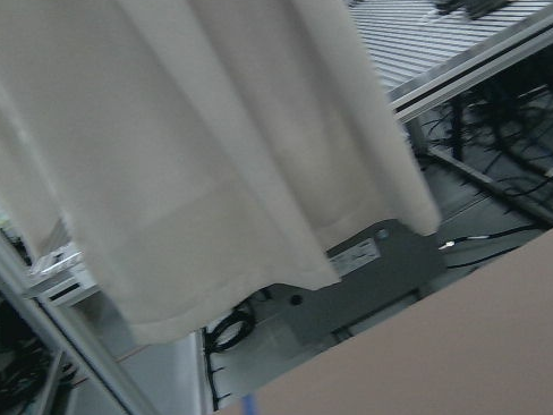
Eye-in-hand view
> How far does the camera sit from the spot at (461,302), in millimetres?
~406 millimetres
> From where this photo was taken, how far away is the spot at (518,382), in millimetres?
~324 millimetres
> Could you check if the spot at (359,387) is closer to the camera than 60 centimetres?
yep
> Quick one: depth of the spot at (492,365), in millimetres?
~344 millimetres
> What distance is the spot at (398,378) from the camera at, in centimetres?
~37.3 centimetres
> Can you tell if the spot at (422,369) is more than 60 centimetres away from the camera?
nope
